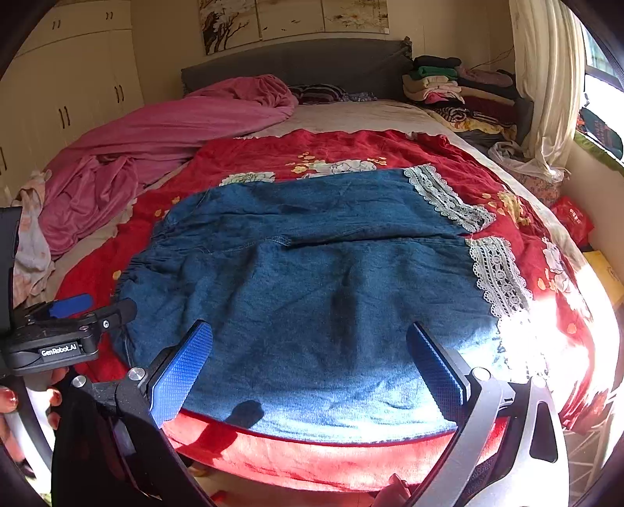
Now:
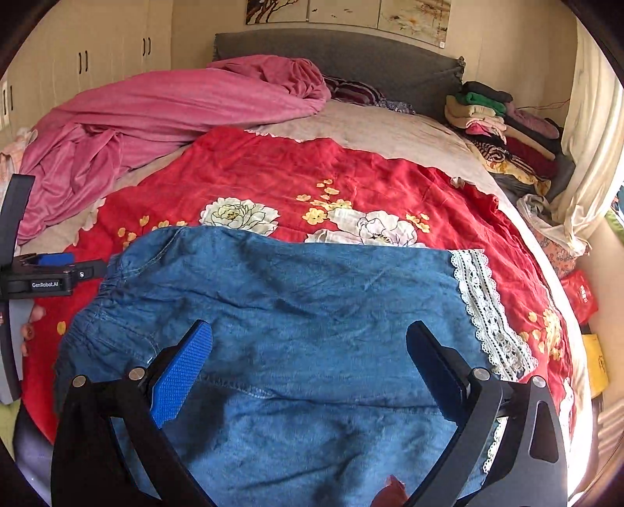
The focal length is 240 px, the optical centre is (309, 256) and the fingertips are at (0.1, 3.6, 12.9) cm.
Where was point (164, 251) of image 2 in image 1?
[200, 203]
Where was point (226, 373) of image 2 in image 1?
[255, 238]
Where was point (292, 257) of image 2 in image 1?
[288, 185]
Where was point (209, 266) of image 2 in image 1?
[234, 200]
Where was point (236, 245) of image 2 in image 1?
[250, 189]
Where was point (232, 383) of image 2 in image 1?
[260, 239]
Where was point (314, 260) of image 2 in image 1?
[303, 183]
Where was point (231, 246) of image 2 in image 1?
[246, 190]
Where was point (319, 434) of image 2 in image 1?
[324, 258]
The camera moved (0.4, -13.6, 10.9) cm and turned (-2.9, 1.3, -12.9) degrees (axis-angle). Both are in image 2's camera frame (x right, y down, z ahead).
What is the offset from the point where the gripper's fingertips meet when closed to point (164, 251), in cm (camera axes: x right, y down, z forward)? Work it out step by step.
In image 1: (200, 203)
Lens distortion: too large to triangulate
Depth ≈ 23.5 cm
Right of the camera ≈ -16.4 cm
Down from the camera ≈ -0.5 cm
Offset = (right, down, depth) − fingertips = (-16.4, -0.5, 23.5) − (0.1, 3.6, 12.9) = (-16.5, -4.1, 10.6) cm
If I closed now, would that point be between the fingertips? no
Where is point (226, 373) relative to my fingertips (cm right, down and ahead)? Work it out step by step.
In image 1: (255, 238)
Lens distortion: too large to triangulate
Depth ≈ 16.0 cm
Right of the camera ≈ -6.4 cm
Down from the camera ≈ 8.9 cm
Offset = (right, down, depth) − fingertips = (-6.4, 8.9, 16.0) − (0.1, 3.6, 12.9) = (-6.5, 5.3, 3.1) cm
If I closed now, would that point be between the fingertips? no
